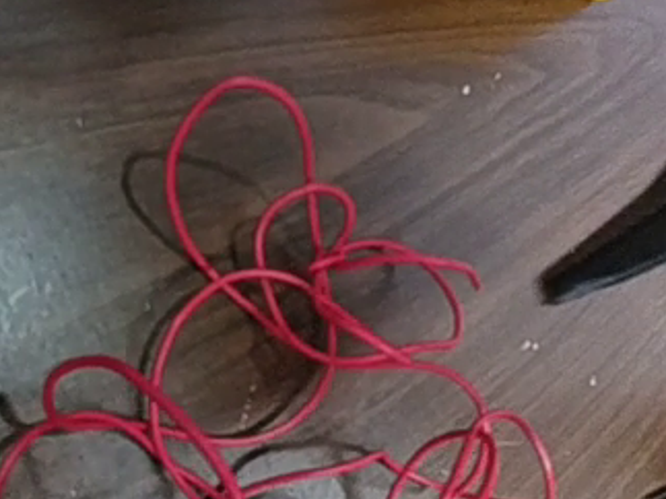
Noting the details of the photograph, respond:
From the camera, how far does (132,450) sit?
0.144 metres

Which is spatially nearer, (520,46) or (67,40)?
(67,40)

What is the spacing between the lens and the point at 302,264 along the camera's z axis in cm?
18.1

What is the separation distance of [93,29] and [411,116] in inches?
4.10

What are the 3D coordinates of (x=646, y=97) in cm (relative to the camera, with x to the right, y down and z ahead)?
(16.6, -7.5, 33.5)

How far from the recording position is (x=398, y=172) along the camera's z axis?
20.9 cm

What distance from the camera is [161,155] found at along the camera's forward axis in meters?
0.162

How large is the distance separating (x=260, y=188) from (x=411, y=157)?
0.189 ft

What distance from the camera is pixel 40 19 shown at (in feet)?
0.488

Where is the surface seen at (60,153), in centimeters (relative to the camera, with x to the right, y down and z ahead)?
(-6.1, -2.1, 14.7)

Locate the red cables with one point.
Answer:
(287,357)

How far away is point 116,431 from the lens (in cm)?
14.3

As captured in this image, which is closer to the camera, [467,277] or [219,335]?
[219,335]

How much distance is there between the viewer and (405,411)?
0.193 metres

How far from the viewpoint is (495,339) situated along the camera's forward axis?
222 mm

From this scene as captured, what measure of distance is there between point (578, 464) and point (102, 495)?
0.173 meters

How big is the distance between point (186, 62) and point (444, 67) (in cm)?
10.0

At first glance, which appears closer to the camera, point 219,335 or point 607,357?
point 219,335
